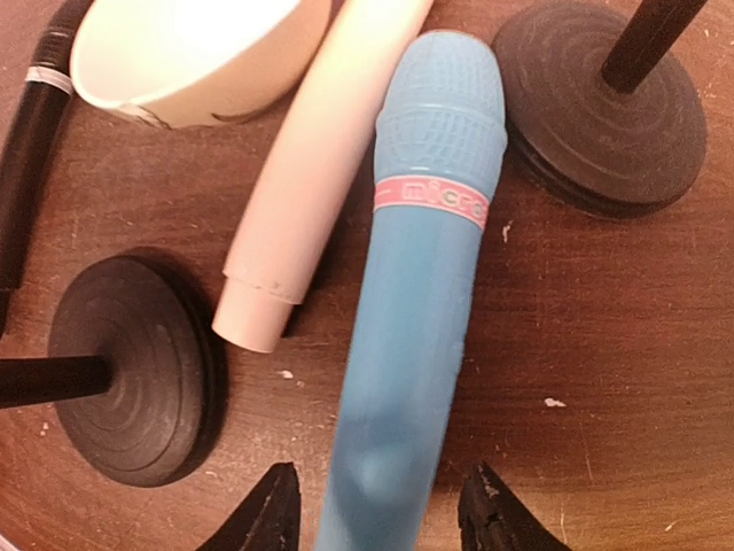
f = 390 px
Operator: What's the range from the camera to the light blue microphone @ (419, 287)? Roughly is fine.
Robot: Depth: 10 cm.
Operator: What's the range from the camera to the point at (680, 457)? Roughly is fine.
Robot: Depth: 12 cm.
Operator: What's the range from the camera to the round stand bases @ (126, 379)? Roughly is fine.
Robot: Depth: 14 cm.
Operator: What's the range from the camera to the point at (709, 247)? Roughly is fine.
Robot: Depth: 13 cm.
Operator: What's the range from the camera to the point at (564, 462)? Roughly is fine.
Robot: Depth: 13 cm.
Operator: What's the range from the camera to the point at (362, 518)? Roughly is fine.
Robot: Depth: 9 cm.
